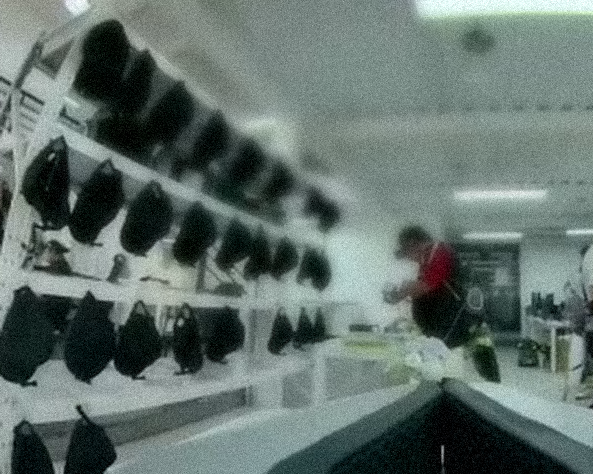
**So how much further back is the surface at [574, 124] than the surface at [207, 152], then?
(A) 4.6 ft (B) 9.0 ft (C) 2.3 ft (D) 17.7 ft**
(C) 2.3 ft

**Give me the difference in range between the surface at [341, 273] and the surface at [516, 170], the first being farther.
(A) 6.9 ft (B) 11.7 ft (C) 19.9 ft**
(A) 6.9 ft

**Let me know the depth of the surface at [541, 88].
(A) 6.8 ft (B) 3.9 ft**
(A) 6.8 ft

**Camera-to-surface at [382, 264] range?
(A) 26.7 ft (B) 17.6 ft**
(B) 17.6 ft

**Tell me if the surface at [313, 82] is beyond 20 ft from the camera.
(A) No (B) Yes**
(A) No

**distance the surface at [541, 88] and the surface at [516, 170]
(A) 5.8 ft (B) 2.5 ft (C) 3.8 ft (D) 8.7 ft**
(A) 5.8 ft

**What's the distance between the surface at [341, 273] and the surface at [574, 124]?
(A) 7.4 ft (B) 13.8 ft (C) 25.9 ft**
(B) 13.8 ft

